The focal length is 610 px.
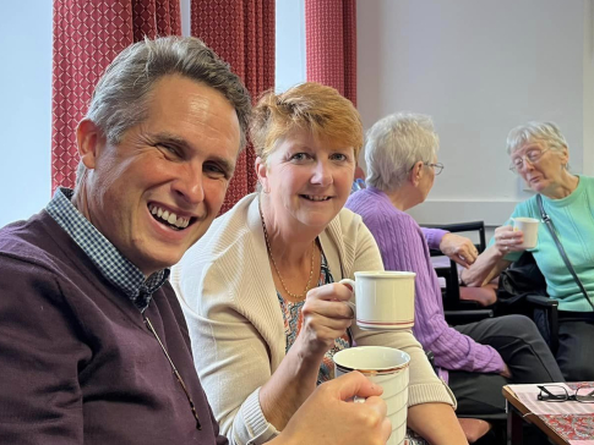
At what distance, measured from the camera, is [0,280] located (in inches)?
26.9

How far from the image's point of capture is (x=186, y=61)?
904 mm

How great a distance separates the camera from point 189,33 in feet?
6.87

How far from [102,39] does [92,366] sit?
0.95 m

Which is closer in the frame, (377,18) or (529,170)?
(529,170)

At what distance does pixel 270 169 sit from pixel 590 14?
3562 mm

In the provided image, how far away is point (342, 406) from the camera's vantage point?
82cm

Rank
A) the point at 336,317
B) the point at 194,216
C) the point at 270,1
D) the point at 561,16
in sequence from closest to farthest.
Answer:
the point at 194,216 → the point at 336,317 → the point at 270,1 → the point at 561,16

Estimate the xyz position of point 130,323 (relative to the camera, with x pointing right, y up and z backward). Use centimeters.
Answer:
(-23, -14, -85)

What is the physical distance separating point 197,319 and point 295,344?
254mm

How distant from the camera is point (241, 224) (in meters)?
1.51

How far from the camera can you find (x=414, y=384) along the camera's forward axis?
1.47m

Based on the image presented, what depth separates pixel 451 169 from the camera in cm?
428

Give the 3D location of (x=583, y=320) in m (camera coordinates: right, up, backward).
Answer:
(1.24, -0.43, -2.64)

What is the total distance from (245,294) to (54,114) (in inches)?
25.4

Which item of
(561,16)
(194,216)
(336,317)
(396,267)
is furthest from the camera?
(561,16)

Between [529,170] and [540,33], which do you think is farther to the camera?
[540,33]

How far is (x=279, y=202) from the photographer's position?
59.5 inches

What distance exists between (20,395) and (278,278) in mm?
931

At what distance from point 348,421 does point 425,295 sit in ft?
3.81

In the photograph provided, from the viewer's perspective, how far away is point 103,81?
36.4 inches

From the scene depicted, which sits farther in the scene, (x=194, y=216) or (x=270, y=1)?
(x=270, y=1)

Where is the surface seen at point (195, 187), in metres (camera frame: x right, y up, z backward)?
(-0.15, 0.05, -0.90)
